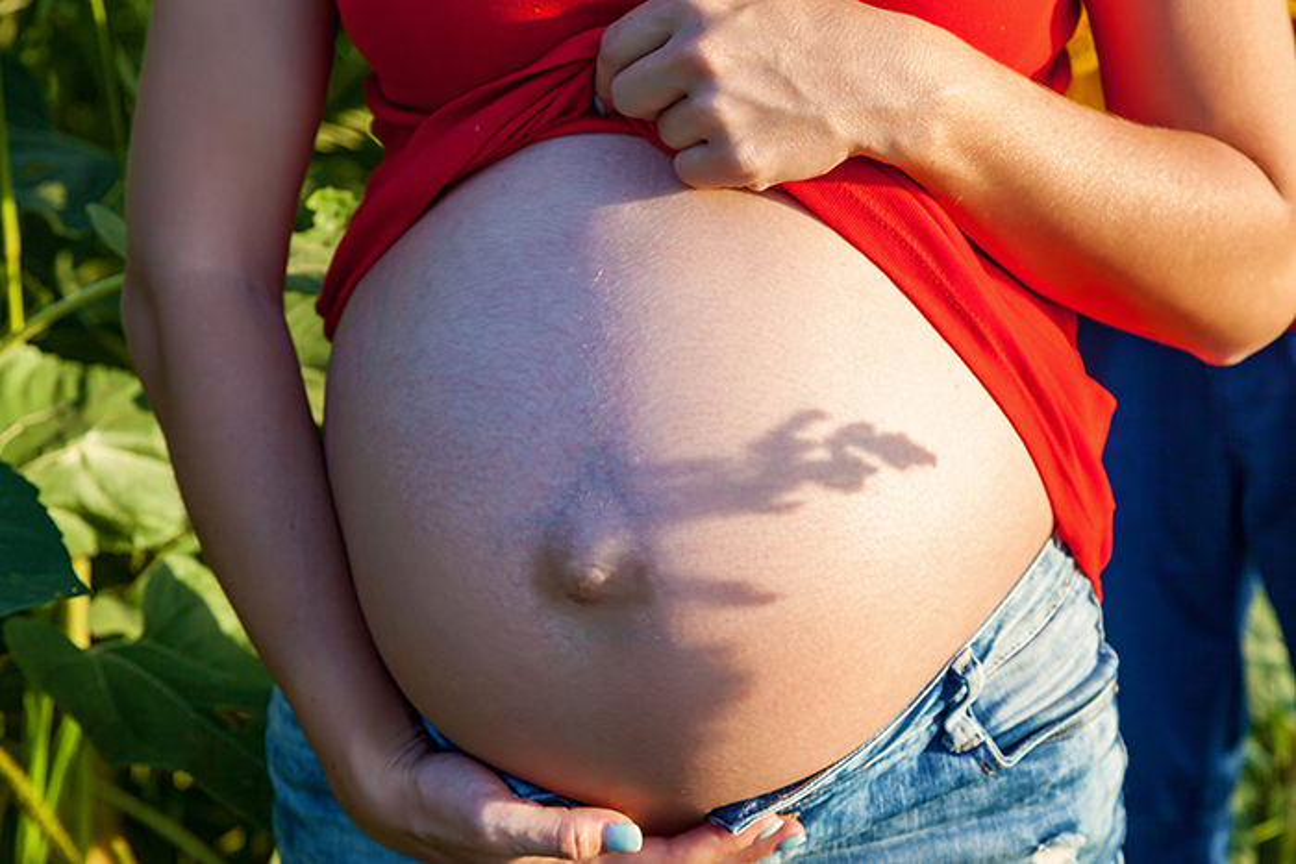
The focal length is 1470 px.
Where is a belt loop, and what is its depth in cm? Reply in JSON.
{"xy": [963, 703], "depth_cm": 68.7}
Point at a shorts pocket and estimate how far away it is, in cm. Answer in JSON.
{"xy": [1035, 689], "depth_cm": 70.3}
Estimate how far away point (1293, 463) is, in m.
0.953
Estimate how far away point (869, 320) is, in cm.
65.5
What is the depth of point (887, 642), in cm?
65.4
